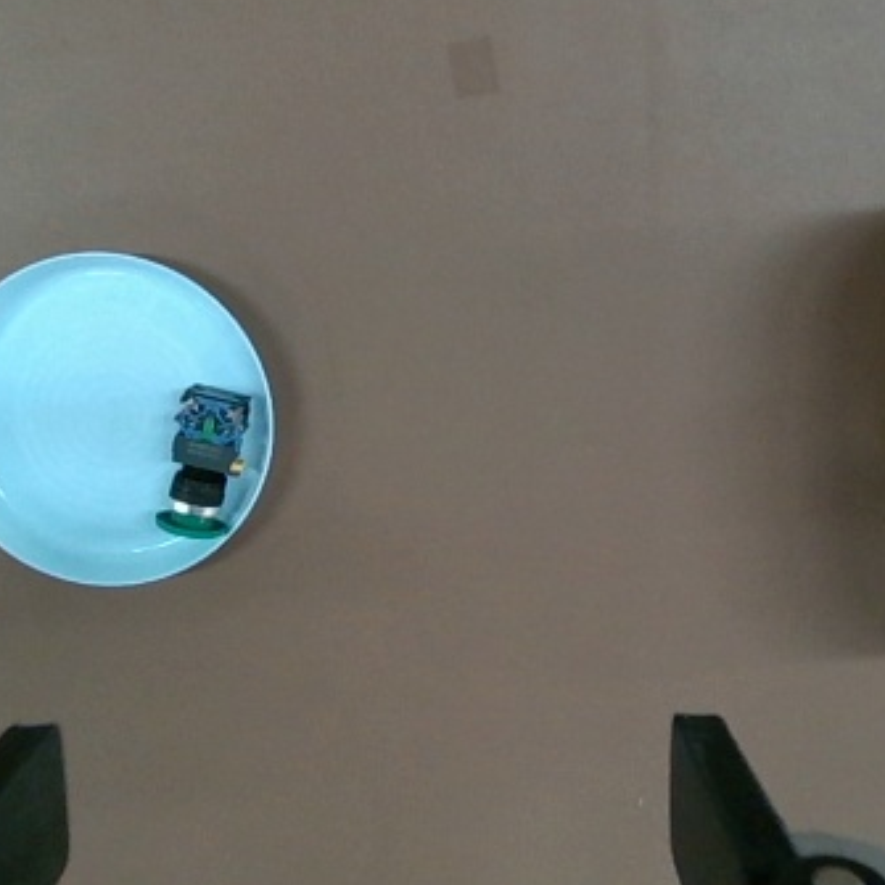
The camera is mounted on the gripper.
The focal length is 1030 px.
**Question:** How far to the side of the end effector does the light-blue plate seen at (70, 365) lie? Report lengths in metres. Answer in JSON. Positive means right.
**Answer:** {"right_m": -0.194}

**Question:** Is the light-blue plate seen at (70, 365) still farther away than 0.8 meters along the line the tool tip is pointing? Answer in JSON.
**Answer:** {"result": false}

